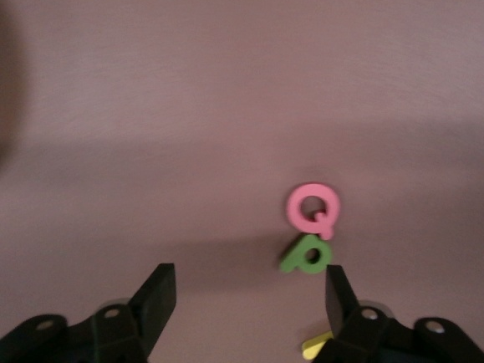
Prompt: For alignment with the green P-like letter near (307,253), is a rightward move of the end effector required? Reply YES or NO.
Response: YES

